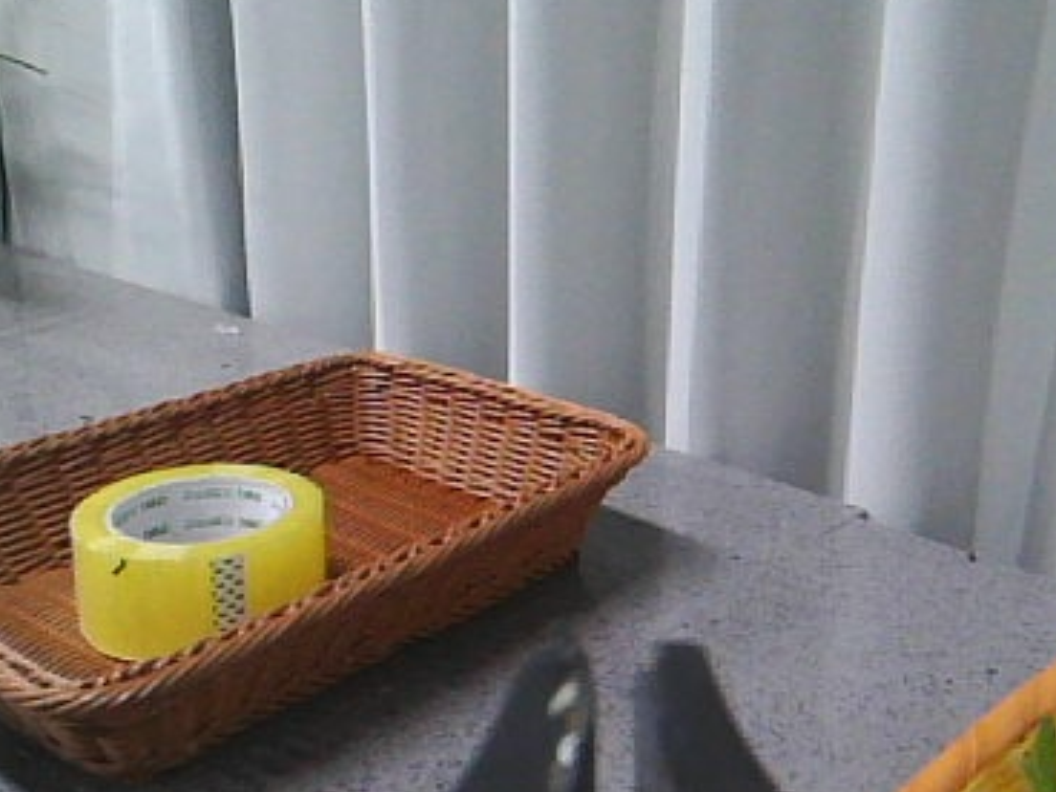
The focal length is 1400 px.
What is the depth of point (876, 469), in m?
0.784
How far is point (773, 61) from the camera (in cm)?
77.4
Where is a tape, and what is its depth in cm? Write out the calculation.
Position in the image: (190, 549)
Endpoints: (76, 575), (323, 540)
Span in pixels = √((323 − 76)² + (575 − 540)²) = 249 px
Physical span ≈ 10.5 cm
Distance from the camera = focal length × physical span / span in pixels = 1400 × 10.5 / 249 = 59.0 cm
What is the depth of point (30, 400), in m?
0.925
